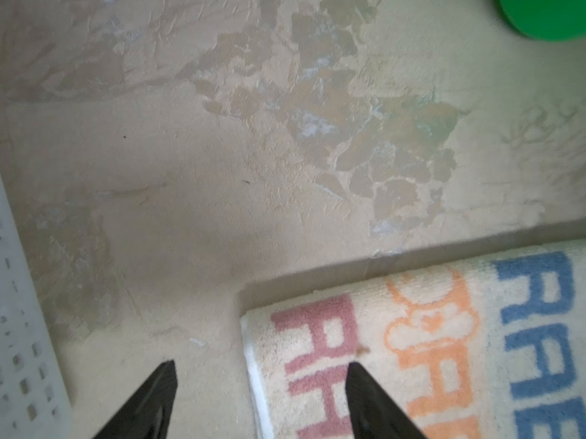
Which sideways direction should the gripper take to stay clear of the towel @ x=494, y=341?
Answer:
left
If the camera-carrying gripper advances 2 centimetres, do the fingertips travel past the point even with the towel @ x=494, y=341?
Answer:
no
